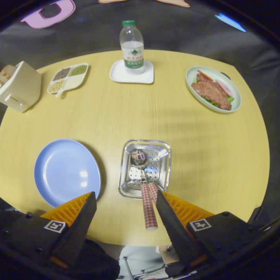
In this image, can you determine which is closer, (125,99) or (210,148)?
(210,148)

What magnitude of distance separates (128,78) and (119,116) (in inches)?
6.02

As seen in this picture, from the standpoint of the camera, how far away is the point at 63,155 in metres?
0.29

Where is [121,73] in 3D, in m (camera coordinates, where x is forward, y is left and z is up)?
(0.358, 0.054, 0.247)

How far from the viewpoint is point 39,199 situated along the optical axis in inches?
10.17

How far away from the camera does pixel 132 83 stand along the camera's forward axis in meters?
0.35

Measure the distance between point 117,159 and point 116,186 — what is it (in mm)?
76

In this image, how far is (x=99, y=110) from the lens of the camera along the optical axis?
33.3 cm

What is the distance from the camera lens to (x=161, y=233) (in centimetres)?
23.9

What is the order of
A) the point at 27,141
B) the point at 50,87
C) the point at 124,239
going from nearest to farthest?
the point at 124,239
the point at 27,141
the point at 50,87

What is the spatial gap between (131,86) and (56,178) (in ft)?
1.21

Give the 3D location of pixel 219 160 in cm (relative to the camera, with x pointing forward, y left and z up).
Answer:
(28.6, -21.0, -5.8)

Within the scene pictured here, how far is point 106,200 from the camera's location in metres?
0.27

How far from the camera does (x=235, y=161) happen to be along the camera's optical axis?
0.28m

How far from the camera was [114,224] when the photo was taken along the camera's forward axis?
24.7cm

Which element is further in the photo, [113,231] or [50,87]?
[50,87]

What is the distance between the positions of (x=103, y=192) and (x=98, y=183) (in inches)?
1.49

